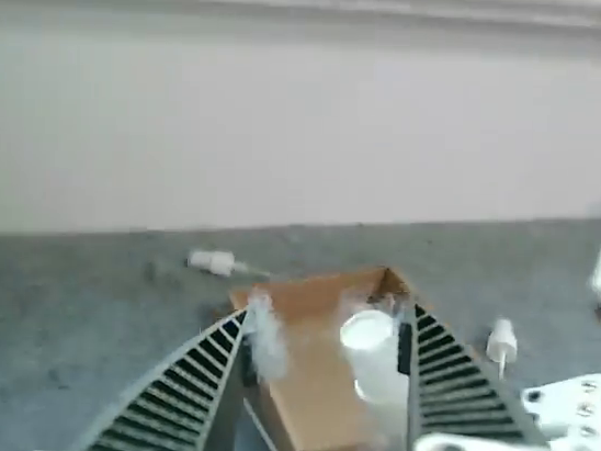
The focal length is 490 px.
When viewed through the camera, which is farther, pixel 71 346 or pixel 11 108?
pixel 11 108

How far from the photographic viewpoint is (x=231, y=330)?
123 mm

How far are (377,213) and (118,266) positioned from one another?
0.334 metres

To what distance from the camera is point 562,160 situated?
26.95 inches

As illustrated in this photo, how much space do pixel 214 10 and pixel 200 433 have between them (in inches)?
18.56

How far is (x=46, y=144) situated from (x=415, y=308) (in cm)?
50.7

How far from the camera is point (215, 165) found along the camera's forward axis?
577mm

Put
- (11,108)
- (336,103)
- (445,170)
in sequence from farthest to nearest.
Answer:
(445,170) > (336,103) > (11,108)

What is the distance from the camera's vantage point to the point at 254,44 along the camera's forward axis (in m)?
0.513

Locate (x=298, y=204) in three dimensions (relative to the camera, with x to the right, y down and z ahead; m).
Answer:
(-0.002, -0.027, 0.631)

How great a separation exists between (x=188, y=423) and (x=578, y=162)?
0.733 meters

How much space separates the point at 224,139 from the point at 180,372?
0.481 meters

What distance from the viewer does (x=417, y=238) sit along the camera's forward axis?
0.641 m

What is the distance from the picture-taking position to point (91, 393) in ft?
1.271

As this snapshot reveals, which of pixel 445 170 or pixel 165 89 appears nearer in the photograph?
pixel 165 89

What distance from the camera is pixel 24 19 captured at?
45.3 centimetres

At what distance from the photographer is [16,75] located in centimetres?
47.9

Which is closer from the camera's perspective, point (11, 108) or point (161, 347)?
point (161, 347)

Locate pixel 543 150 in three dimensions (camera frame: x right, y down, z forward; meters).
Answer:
(0.320, -0.098, 0.668)

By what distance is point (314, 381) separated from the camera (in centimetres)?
41.4

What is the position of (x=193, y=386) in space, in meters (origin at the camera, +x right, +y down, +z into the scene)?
(-0.022, 0.033, 0.101)

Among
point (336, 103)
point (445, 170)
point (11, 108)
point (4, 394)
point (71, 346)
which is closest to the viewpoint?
point (4, 394)

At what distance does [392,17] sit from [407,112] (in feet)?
0.365
